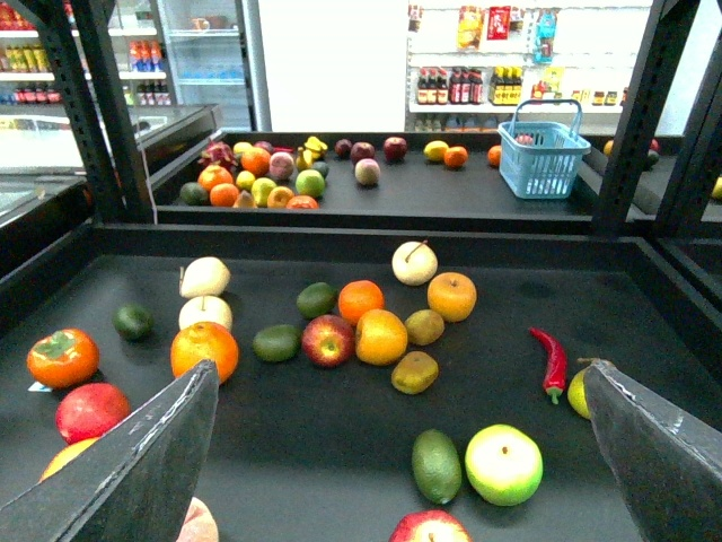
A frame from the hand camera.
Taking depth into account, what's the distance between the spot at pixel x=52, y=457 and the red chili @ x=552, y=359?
72.1 cm
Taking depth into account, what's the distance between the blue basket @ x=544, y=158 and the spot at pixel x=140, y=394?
128.3 cm
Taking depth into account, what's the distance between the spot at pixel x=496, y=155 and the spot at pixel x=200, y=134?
125.6 cm
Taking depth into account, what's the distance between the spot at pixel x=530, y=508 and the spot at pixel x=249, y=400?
39.5 cm
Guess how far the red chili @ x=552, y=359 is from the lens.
70.7 cm
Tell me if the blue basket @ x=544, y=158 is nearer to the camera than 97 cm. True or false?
false
